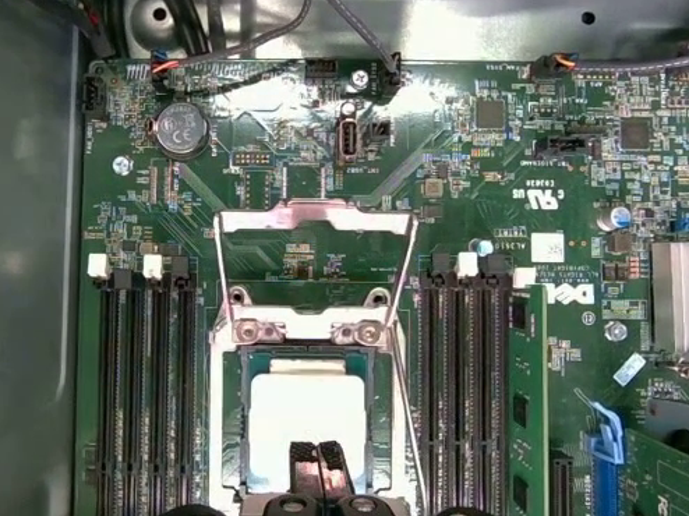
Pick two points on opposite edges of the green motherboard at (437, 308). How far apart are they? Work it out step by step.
Physical span ≈ 22.7 cm
Edges: (80, 302), (656, 313)
Span in pixels = √((656 - 80)² + (313 - 302)²) = 576 px
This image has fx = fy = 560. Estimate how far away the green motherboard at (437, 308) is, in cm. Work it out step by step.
Depth = focal length × physical span / span in pixels = 560 × 22.7 / 576 = 22.1 cm
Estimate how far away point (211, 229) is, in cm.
21.9
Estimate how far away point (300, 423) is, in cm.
20.6
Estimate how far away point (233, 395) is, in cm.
21.4
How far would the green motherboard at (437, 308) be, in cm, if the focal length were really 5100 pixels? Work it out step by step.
Depth = focal length × physical span / span in pixels = 5100 × 22.7 / 576 = 201.0 cm
